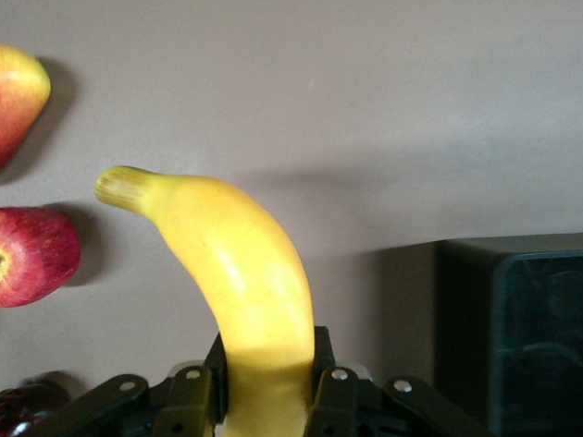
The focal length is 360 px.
Q1. I need to know which of the banana at <242, 284> and the plum at <17, 413> is farther from the camera.
A1. The plum.

Q2. Given the spot at <469, 150> and the spot at <230, 234>, return the one closer to the camera.
A2. The spot at <230, 234>.

Q3. Report the point-to-point distance between the plum at <17, 413> and the spot at <469, 150>.
A3. Around 40.7 cm.

Q4. what is distance of the spot at <516, 84> to the camera
A4. Around 29.5 cm.

Q5. Estimate the distance from the camera to the spot at <96, 365>.
A5. Around 30.7 cm.

Q6. How far back from the lens is the spot at <390, 252>?
A6. Around 30.7 cm.

Q7. Which is farther from the spot the photo was taken from, the spot at <175, 219> or the spot at <233, 18>?
A7. The spot at <233, 18>.

